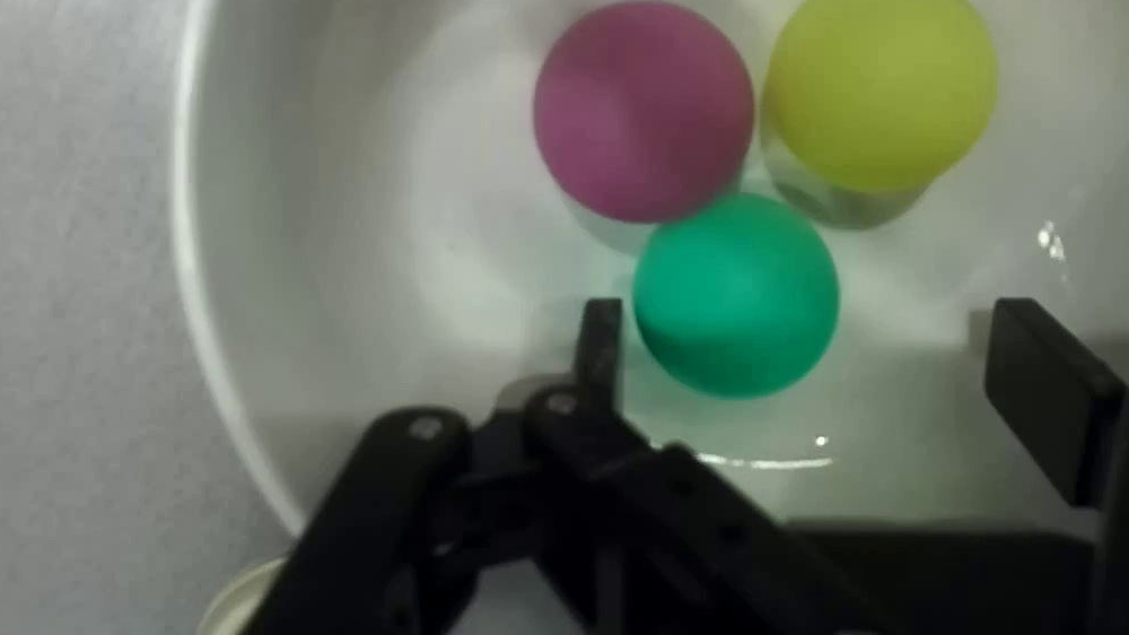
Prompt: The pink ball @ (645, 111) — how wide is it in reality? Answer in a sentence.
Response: The estimated width of the pink ball @ (645, 111) is 0.038 m.

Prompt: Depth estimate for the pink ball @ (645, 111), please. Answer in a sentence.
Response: Along the camera's viewing axis, the pink ball @ (645, 111) is 0.135 m out.

